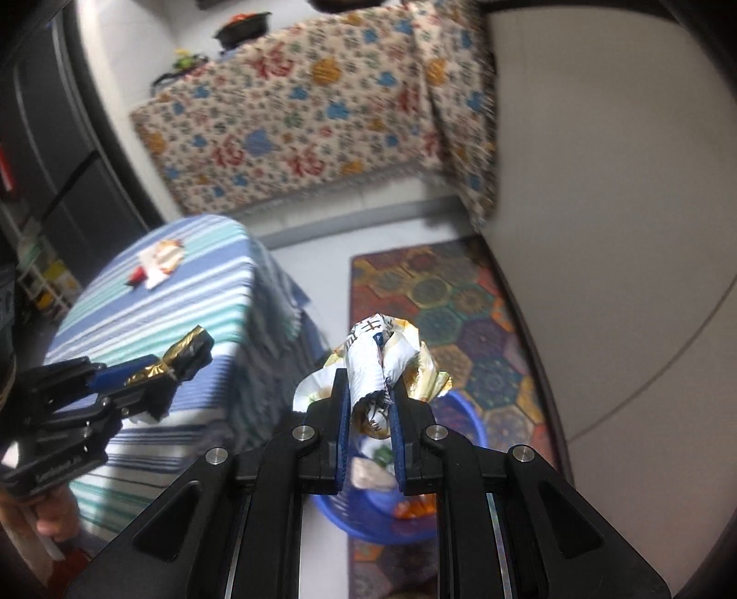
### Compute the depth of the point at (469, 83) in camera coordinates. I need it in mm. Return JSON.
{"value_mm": 427}

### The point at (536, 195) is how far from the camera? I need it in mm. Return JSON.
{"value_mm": 411}

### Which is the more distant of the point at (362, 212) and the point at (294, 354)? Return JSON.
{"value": "point at (362, 212)"}

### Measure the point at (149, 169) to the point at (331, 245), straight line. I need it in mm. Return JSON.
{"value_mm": 782}

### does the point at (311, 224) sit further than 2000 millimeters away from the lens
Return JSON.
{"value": false}

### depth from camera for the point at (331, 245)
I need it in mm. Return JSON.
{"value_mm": 1071}

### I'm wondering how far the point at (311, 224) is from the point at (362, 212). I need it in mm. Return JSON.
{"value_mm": 204}

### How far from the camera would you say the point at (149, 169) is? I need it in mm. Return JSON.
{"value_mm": 710}

